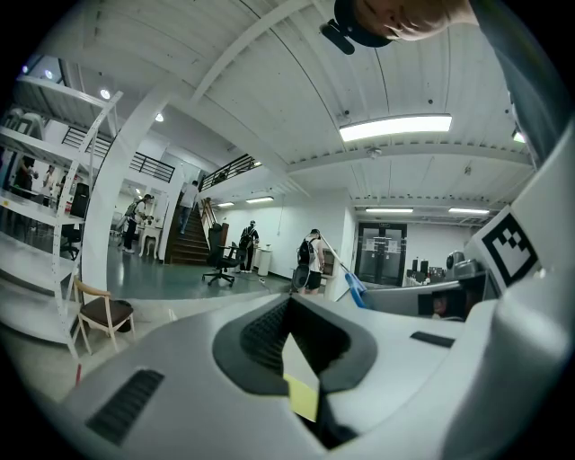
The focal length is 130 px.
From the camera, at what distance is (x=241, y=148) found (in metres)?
1.801

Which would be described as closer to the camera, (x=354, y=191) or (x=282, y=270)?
(x=354, y=191)

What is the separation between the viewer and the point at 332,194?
3.174 m

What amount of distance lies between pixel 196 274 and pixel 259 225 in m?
2.438

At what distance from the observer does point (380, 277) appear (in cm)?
405.6

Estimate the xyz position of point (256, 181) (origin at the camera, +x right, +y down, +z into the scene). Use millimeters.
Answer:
(-724, -1123, 3071)

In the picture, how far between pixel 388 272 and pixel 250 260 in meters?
4.602

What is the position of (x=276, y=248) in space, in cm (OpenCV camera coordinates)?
(-30.3, 57.1, 376.4)

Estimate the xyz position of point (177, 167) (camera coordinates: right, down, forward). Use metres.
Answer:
(-4.589, -2.548, 4.471)

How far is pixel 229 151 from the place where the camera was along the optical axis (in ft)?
18.075

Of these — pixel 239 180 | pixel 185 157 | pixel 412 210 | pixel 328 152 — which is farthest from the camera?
pixel 185 157

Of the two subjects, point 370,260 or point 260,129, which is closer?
point 260,129

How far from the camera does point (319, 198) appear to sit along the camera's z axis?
3.364m

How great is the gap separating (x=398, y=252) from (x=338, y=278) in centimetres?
299.4

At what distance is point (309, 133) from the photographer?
1676 mm

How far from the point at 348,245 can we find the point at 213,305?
3185 mm

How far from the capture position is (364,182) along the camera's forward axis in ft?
8.517

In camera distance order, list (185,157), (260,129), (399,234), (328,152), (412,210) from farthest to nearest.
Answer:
1. (185,157)
2. (399,234)
3. (412,210)
4. (328,152)
5. (260,129)

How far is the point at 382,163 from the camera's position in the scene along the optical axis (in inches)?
74.46

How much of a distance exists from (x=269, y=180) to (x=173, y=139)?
4.792 m

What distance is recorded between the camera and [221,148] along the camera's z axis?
5.158 metres

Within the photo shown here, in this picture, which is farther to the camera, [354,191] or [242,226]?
[242,226]

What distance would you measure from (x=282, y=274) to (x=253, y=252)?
1.033 m
